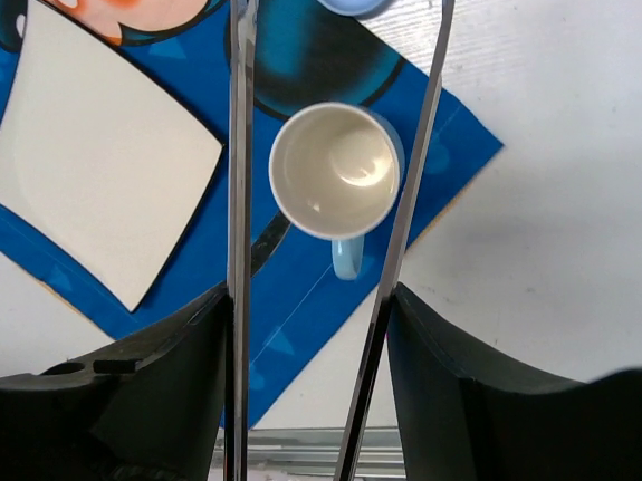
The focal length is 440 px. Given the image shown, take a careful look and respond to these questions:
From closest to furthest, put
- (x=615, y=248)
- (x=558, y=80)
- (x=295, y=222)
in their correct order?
(x=295, y=222)
(x=558, y=80)
(x=615, y=248)

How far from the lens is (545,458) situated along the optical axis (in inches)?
1.83

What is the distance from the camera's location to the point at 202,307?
0.12 metres

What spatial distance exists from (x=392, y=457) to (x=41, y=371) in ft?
1.44

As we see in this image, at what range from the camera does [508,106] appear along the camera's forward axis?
0.32m

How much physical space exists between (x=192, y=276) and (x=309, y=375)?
0.15 m

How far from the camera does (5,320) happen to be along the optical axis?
0.54 m

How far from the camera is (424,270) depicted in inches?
14.72

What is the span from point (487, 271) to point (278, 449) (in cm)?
30.3

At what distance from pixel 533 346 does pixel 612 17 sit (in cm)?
25.5

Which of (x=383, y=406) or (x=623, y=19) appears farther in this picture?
(x=383, y=406)

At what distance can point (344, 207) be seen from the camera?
0.29m

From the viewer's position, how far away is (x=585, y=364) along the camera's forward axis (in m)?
0.36

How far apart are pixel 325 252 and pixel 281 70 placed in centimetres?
15.7

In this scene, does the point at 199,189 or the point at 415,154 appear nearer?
the point at 415,154

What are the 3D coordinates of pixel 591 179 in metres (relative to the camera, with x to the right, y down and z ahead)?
(0.201, -0.046, 0.317)

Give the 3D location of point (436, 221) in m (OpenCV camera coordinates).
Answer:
(0.095, -0.016, 0.358)

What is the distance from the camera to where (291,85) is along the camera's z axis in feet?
1.17

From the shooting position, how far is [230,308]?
13.6 cm

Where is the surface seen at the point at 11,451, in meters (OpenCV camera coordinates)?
(-0.035, 0.024, 0.049)

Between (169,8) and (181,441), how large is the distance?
0.37 meters

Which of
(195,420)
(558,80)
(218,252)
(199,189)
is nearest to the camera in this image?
(195,420)

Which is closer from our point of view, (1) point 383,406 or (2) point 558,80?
(2) point 558,80
